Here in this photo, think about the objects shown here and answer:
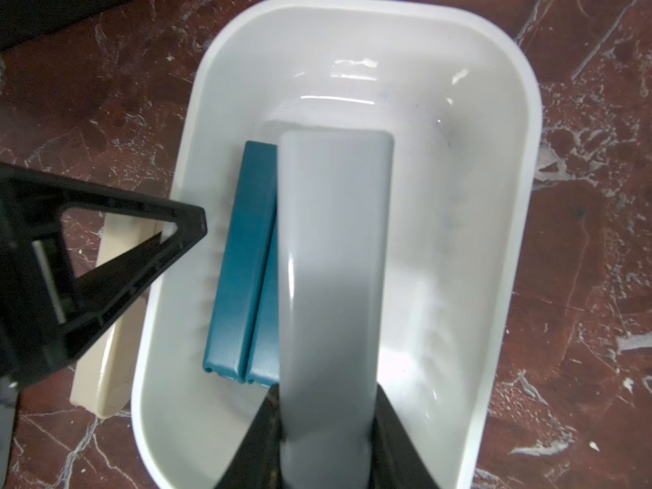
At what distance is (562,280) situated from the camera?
0.17 meters

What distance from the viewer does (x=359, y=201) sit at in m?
0.06

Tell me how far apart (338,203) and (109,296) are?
0.353ft

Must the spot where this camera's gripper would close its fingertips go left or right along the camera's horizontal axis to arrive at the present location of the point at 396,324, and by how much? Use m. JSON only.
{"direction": "right", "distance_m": 0.047}

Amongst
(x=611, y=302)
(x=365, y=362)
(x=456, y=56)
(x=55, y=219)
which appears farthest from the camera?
(x=611, y=302)

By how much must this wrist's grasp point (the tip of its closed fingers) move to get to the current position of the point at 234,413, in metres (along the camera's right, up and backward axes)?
(-0.061, -0.056, -0.090)

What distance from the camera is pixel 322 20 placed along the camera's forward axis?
14.6cm

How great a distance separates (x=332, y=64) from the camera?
0.18m

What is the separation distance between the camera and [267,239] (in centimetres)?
16.5

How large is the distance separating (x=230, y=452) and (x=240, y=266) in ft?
0.35

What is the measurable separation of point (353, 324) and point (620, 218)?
0.670 feet

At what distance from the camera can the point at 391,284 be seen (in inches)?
7.27

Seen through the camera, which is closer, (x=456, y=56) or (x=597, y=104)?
(x=456, y=56)

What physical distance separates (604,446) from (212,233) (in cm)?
26.7

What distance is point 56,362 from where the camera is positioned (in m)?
0.09

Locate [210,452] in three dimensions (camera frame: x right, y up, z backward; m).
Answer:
(-0.068, -0.113, -0.161)

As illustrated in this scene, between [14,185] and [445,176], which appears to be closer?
[14,185]

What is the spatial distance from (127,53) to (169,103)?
0.06 meters

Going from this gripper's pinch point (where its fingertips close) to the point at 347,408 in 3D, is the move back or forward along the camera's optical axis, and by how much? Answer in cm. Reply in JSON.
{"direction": "back", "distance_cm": 2.3}

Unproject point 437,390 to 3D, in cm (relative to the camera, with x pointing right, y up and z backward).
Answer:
(7.1, -8.6, -17.5)

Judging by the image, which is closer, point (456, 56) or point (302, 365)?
point (302, 365)

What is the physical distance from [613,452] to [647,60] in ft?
0.73

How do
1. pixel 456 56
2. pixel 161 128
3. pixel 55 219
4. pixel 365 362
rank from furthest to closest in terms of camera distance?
pixel 161 128 > pixel 456 56 > pixel 55 219 > pixel 365 362

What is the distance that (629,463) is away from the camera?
16.7 cm

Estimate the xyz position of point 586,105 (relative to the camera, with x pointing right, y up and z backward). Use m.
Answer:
(0.164, 0.082, -0.174)

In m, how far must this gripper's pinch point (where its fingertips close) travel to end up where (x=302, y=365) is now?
0.03

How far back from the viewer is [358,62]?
6.83 inches
